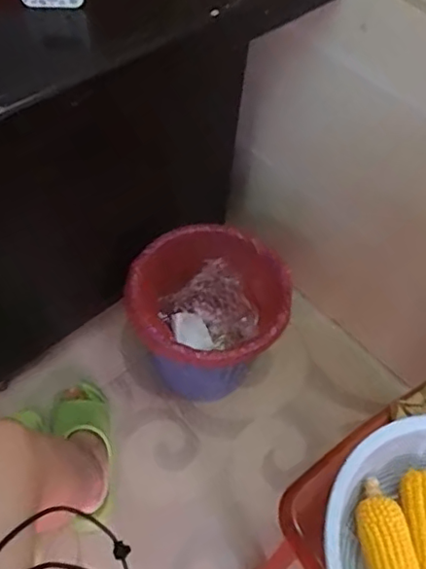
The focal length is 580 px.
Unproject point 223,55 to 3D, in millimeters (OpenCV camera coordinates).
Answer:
(13, -310, 770)

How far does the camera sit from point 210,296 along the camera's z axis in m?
1.123

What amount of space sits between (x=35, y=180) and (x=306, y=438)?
0.703 m

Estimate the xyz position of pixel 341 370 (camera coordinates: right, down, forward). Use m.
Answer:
(0.250, 0.164, 1.158)

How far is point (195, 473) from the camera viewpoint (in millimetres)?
1129

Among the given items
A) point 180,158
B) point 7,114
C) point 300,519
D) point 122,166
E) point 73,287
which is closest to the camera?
point 7,114

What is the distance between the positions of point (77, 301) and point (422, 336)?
62.1cm

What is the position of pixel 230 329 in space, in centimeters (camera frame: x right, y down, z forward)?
(3.4, 8.7, 117.3)

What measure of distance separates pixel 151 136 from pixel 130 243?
24.9cm

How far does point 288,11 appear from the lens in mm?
768

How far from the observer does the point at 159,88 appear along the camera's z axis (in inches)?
27.72

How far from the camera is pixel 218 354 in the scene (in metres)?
0.960

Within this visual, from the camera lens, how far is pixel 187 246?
3.611 feet

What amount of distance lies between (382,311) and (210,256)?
346 mm

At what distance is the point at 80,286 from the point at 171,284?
200 millimetres

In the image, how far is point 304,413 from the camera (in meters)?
1.144

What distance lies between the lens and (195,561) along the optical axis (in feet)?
3.460

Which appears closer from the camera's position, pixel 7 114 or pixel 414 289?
pixel 7 114

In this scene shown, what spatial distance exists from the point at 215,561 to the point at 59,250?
60.6 centimetres

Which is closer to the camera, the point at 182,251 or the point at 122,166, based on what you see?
the point at 122,166

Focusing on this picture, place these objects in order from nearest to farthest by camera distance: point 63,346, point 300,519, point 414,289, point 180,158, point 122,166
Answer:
point 300,519, point 122,166, point 180,158, point 414,289, point 63,346

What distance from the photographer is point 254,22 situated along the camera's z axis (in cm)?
75.2

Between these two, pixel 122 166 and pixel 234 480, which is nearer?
pixel 122 166
